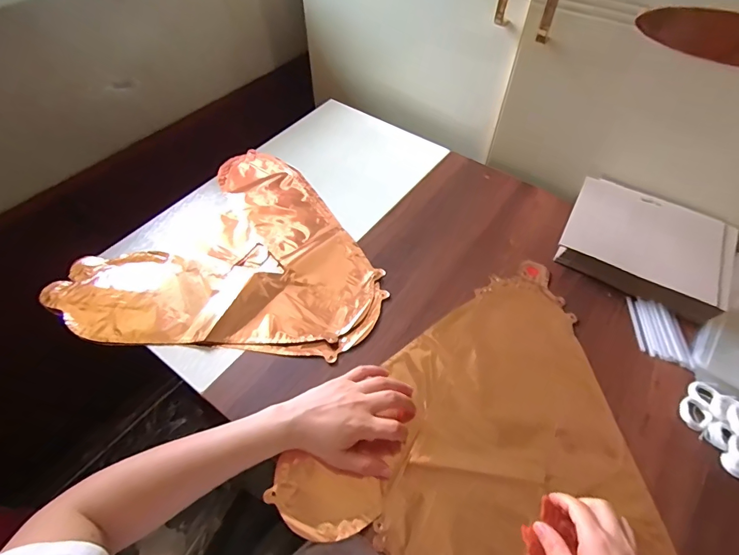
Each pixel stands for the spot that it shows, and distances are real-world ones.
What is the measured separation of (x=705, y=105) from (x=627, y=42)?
0.175 meters

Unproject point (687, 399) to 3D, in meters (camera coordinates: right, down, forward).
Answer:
(0.367, 0.141, 0.474)

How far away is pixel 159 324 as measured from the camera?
1.760ft

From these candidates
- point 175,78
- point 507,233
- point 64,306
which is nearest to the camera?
point 64,306

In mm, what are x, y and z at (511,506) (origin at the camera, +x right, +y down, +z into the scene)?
(143, 230, 413)

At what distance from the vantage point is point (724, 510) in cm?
40.6

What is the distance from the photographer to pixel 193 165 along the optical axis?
36.34 inches

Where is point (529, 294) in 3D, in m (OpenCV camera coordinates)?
(0.218, 0.023, 0.560)

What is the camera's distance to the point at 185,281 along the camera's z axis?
21.96 inches

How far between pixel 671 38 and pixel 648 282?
29.7cm

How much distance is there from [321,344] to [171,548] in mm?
649

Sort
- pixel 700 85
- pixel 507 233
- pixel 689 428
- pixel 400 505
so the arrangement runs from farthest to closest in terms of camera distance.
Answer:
pixel 700 85 > pixel 507 233 > pixel 689 428 > pixel 400 505

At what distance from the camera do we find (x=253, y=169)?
2.302 ft

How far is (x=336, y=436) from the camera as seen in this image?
415 mm

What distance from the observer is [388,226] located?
0.640 meters

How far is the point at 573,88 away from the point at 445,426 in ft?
2.288

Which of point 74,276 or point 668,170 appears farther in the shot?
point 668,170

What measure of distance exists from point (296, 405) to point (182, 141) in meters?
0.695

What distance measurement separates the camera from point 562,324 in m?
0.525

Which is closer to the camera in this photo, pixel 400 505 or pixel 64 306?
pixel 400 505

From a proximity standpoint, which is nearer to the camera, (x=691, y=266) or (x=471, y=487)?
(x=471, y=487)

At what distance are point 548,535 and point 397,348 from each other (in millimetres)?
241

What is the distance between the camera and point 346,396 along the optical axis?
1.420 ft
